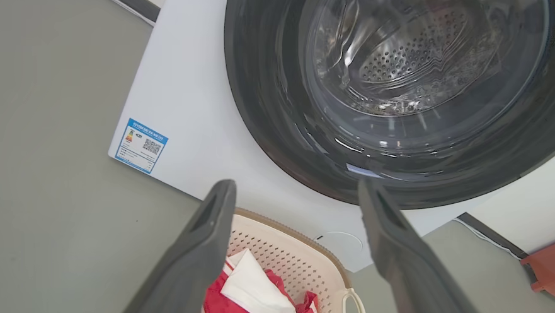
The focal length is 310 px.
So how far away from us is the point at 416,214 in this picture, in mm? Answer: approx. 531 mm
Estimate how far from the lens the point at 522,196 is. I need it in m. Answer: approx. 0.954 m
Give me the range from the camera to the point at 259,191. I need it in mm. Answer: approx. 557 mm
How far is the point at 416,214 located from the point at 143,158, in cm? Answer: approx. 47.9 cm
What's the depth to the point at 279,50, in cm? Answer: approx. 36.7 cm
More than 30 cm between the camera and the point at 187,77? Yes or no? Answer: yes
